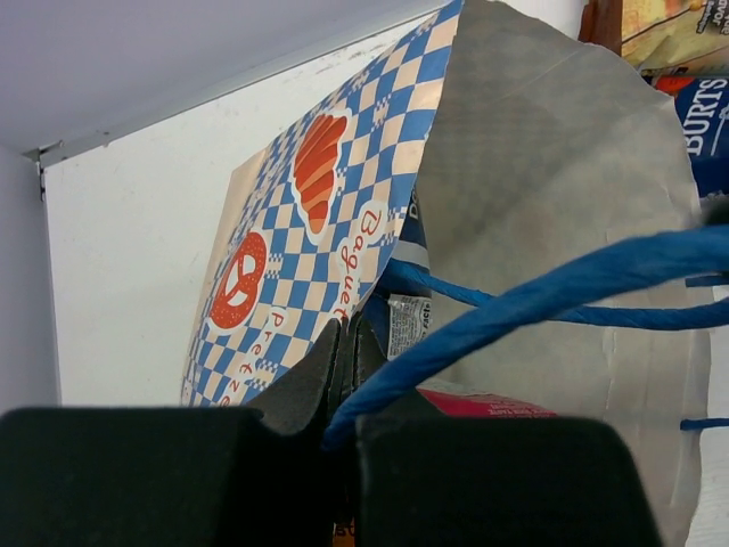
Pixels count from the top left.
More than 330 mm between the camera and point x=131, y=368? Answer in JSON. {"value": true}
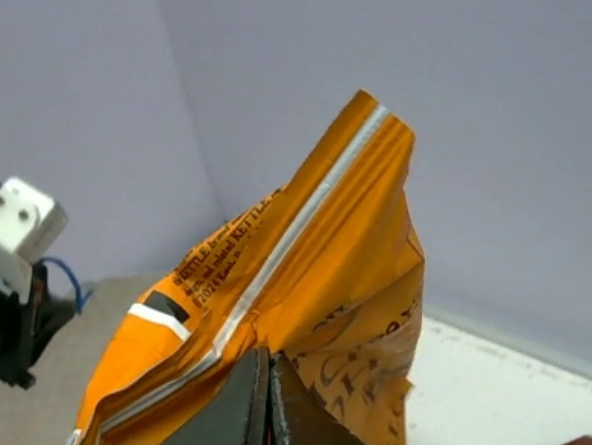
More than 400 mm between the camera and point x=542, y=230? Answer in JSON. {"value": true}
